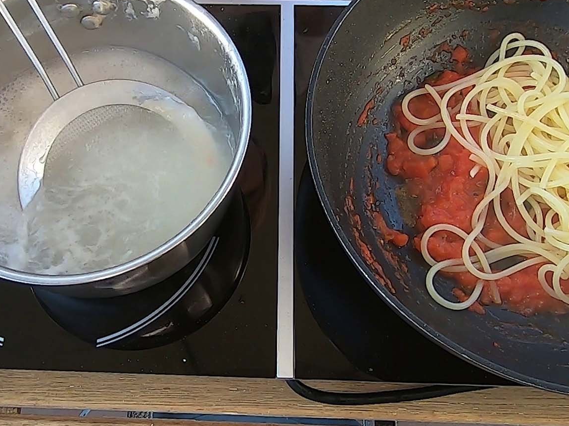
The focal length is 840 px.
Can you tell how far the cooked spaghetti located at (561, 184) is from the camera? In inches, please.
19.7 in.
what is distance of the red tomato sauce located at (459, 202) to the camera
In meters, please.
0.500 m.
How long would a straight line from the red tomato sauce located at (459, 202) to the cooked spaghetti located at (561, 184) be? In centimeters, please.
6.3 cm.
